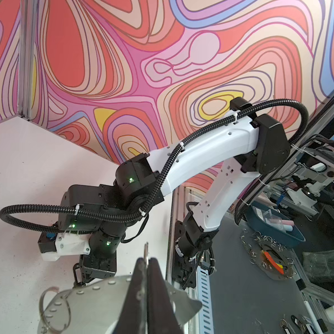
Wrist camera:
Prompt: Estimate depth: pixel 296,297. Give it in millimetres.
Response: Estimated at 685 mm.

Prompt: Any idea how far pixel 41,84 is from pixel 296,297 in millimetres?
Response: Approximately 1180 mm.

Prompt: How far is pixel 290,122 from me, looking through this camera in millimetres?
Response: Its depth is about 702 mm.

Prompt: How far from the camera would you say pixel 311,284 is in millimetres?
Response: Roughly 758 mm.

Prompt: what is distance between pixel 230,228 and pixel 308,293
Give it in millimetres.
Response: 310 mm or so.

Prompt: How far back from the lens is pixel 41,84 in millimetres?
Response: I'd estimate 699 mm.

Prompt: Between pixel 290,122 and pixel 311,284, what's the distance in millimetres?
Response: It's about 561 mm.

